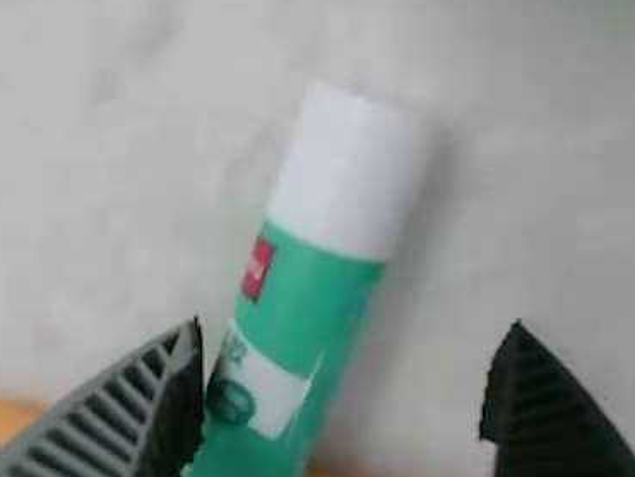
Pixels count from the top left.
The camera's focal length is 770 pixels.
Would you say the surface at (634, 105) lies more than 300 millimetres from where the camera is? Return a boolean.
False
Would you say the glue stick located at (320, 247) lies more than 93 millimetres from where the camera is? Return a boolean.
True
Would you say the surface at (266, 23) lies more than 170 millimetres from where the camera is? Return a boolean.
False
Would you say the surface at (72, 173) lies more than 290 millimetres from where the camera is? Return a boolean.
False
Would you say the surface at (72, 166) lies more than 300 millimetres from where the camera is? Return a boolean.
False
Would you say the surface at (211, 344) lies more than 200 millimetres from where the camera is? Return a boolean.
False
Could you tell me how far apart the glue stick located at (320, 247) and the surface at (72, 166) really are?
46 millimetres.
